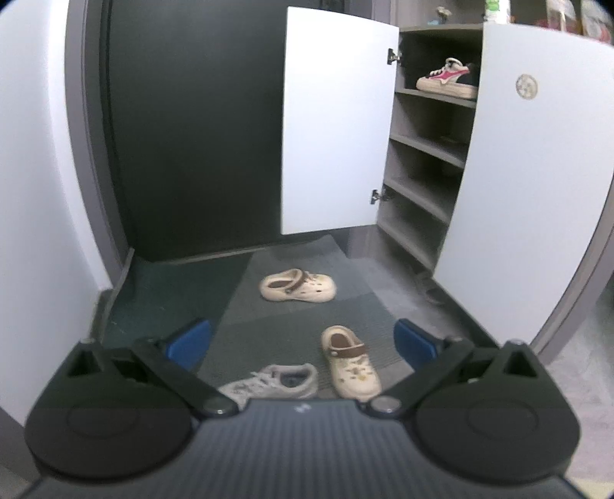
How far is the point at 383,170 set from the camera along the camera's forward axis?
3.342ft

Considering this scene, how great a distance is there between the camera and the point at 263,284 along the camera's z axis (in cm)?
100.1

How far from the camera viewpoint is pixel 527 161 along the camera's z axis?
46.5 cm

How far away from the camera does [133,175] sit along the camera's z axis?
898mm

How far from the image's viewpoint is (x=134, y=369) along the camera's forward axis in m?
0.08

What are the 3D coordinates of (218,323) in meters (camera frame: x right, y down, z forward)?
(-0.284, 0.211, 0.883)

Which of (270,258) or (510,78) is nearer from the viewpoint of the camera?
(510,78)

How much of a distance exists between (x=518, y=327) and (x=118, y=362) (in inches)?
30.58

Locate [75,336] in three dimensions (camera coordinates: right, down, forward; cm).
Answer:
(-68.1, 23.1, 61.4)

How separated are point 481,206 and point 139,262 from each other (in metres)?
1.23

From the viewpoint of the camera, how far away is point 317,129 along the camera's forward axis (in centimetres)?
86.1

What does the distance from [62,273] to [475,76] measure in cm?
127.3

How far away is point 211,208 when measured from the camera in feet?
3.54

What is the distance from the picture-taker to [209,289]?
1.01 m

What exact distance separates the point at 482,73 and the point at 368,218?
0.72 metres

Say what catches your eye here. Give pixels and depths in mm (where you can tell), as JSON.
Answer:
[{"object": "grey-white sneaker", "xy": [270, 385], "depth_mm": 612}, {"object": "open shoe cabinet", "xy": [426, 153]}, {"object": "dark door", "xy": [192, 134], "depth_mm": 904}, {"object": "pink-and-white sneaker", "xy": [447, 78], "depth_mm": 617}]

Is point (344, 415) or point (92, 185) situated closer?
point (344, 415)

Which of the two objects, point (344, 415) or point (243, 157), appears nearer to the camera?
point (344, 415)
